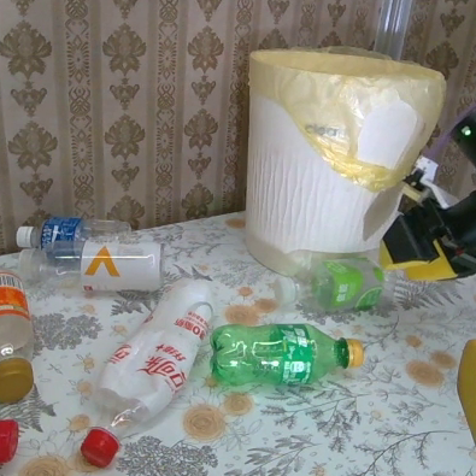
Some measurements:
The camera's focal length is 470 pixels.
Input: In a vertically flipped version of this photo, is the loose-looking red cap near (100, 447) on the left or right?
Output: left
Input: If arms enter from the left and right edges of the photo and the nearer arm always does the grasp, should the left arm take the white bottle near (148, 369)?
Output: yes
Input: Suppose the loose-looking red cap near (100, 447) moved straight down the image without any sideways drift. Would it end up in the right half of the frame?
Output: no
